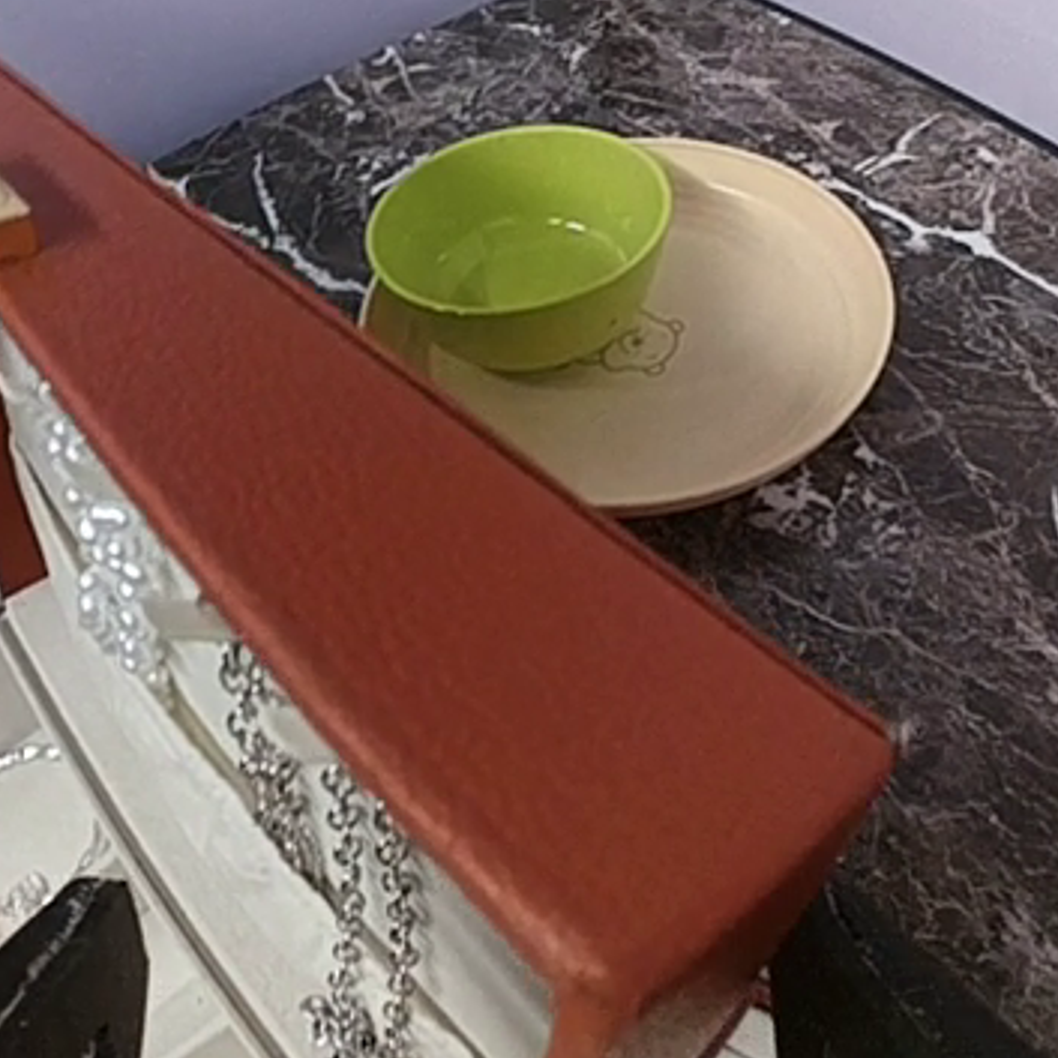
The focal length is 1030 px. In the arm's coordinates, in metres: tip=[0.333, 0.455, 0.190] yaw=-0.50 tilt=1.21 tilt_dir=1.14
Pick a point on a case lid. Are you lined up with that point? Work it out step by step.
Case lid: pixel (633, 780)
Where the gripper would land if lowered straight down: (459, 937)
Gap right in the image ≈ 0.019 m
Gap up in the image ≈ -0.002 m
Image right, in the arm's axes = (cos(yaw), sin(yaw)) = (cos(-0.50), sin(-0.50)) = (0.878, -0.479)
Image up, in the arm's axes = (-sin(yaw), cos(yaw)) = (0.479, 0.878)
Move = gap right · image right + gap up · image up = 0.019 · (0.878, -0.479) + (-0.002) · (0.479, 0.878) = (0.016, -0.011) m
Goal = tip + move = (0.333, 0.455) + (0.016, -0.011) = (0.349, 0.444) m
Length of the move = √(0.016² + (-0.011)²) = 0.019 m
Lined up (within 0.02 m)? 0.019 < 0.02, so yes
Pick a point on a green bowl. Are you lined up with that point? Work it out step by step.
Green bowl: pixel (520, 241)
Where the gripper would land if lowered straight down: (459, 937)
Gap right in the image ≈ -0.001 m
Gap up in the image ≈ 0.313 m
Image right, in the arm's axes = (cos(yaw), sin(yaw)) = (cos(-0.50), sin(-0.50)) = (0.878, -0.479)
Image up, in the arm's axes = (-sin(yaw), cos(yaw)) = (0.479, 0.878)
Move = gap right · image right + gap up · image up = -0.001 · (0.878, -0.479) + 0.313 · (0.479, 0.878) = (0.149, 0.275) m
Goal = tip + move = (0.333, 0.455) + (0.149, 0.275) = (0.482, 0.730) m
Length of the move = √(0.149² + 0.275²) = 0.313 m
Lined up (within 0.02 m)? 0.313 ≥ 0.02, so no
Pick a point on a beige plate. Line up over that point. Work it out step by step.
Beige plate: pixel (753, 355)
Where the gripper would land if lowered straight down: (459, 937)
Gap right in the image ≈ 0.082 m
Gap up in the image ≈ 0.242 m
Image right, in the arm's axes = (cos(yaw), sin(yaw)) = (cos(-0.50), sin(-0.50)) = (0.878, -0.479)
Image up, in the arm's axes = (-sin(yaw), cos(yaw)) = (0.479, 0.878)
Move = gap right · image right + gap up · image up = 0.082 · (0.878, -0.479) + 0.242 · (0.479, 0.878) = (0.188, 0.173) m
Goal = tip + move = (0.333, 0.455) + (0.188, 0.173) = (0.521, 0.628) m
Length of the move = √(0.188² + 0.173²) = 0.255 m
Lined up to begin with (within 0.02 m)? 0.255 ≥ 0.02, so no
